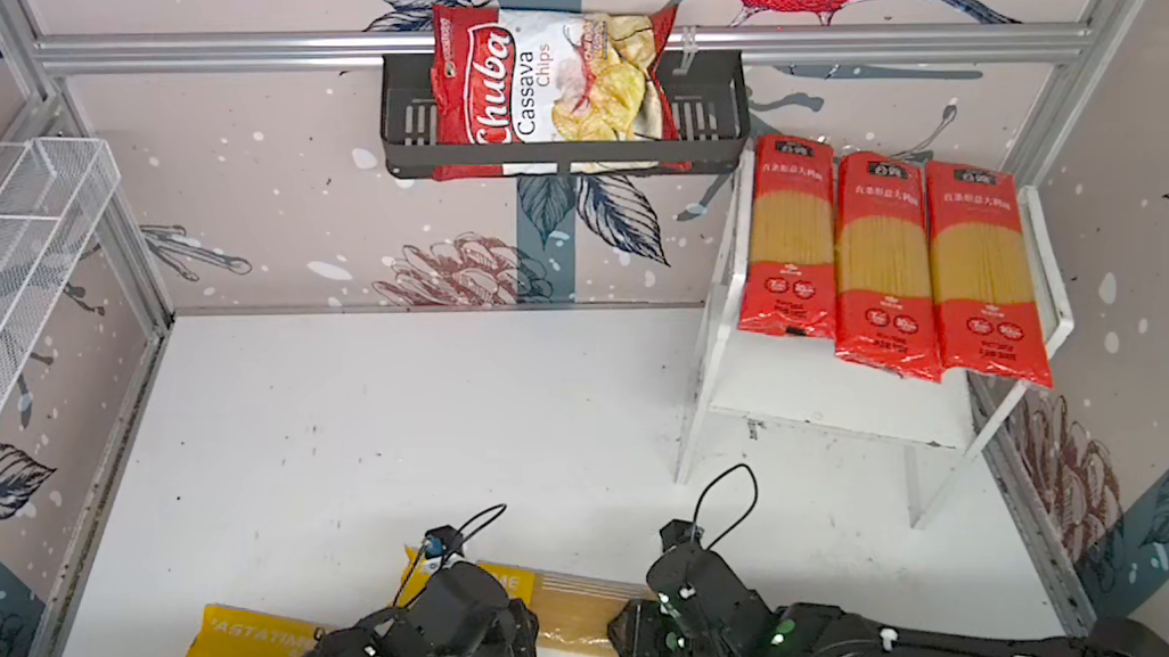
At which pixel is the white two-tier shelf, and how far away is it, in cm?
(942, 423), 90.1 cm
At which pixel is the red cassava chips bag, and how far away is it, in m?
(497, 74), 0.885 m
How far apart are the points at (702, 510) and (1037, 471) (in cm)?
67.8
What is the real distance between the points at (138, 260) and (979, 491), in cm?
117.8
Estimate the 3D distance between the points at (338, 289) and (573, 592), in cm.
59.9
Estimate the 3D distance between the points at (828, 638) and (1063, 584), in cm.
57.1
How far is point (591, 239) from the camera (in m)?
1.200
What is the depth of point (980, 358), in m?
0.705
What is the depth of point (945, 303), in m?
0.758
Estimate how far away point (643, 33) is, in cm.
87.7
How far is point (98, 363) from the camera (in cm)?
115.8
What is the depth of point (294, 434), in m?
1.100
